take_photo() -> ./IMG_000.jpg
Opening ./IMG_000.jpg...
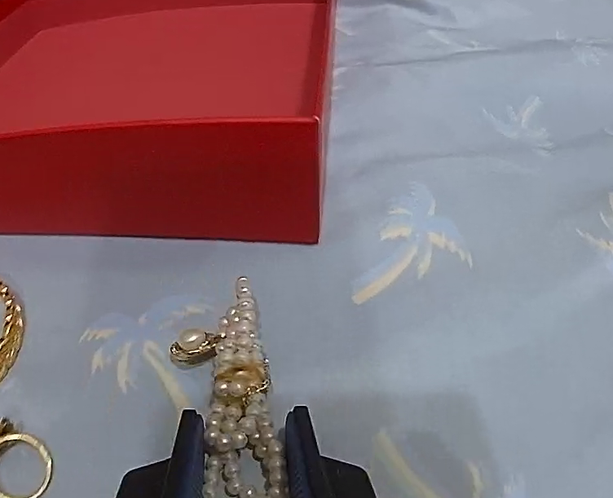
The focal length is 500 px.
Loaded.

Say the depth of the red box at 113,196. 16.1 centimetres
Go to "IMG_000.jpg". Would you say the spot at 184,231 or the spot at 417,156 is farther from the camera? the spot at 417,156
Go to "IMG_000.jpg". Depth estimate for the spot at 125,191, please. 16.0 centimetres
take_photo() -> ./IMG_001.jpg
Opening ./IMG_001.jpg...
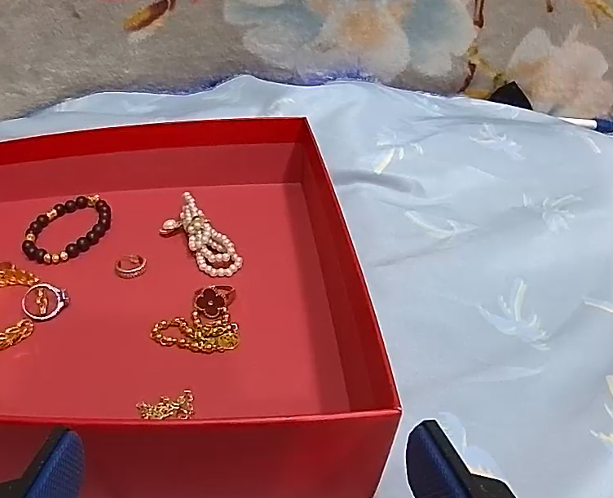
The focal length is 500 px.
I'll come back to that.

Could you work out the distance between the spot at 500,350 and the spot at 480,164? 16.8 centimetres
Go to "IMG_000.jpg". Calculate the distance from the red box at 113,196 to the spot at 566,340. 15.5 centimetres
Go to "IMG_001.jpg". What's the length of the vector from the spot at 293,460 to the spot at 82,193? 26.8 centimetres
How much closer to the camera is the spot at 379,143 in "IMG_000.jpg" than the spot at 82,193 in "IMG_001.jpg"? 11.8 centimetres
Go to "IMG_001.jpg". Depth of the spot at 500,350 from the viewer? 22.2 centimetres
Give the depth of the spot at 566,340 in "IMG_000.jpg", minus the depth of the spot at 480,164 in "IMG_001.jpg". -20.3 centimetres
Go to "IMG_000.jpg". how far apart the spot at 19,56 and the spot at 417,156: 29.4 centimetres
